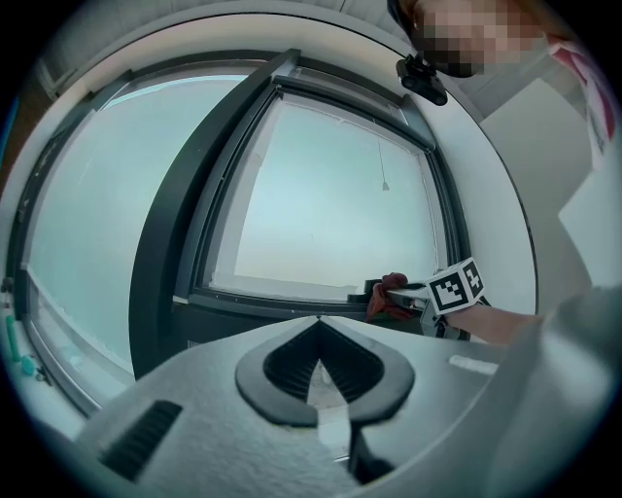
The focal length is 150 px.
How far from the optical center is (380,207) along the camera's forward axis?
1.537 feet

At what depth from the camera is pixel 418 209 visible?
0.53 m

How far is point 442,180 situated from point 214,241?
0.90m

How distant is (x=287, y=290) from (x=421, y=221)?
0.58 metres

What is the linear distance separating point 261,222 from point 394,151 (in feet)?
2.26

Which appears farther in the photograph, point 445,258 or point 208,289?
point 445,258

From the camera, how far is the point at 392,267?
16.96 inches

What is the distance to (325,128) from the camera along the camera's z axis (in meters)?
0.49

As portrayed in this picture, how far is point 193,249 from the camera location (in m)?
0.23

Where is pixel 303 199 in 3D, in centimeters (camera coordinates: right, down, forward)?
(-2.8, -13.2, 39.7)

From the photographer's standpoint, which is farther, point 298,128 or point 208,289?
point 298,128

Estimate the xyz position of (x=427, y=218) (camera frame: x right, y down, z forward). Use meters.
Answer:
(0.492, -0.126, 0.540)

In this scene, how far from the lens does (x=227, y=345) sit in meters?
0.07

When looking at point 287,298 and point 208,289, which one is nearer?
point 208,289

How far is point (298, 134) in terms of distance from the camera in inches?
17.60

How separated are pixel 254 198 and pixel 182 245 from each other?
20.8cm

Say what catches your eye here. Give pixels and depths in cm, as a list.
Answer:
- cloth [378,302]: 30.3 cm
- thick dark mullion [185,213]: 21.9 cm

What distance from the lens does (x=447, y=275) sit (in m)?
0.18
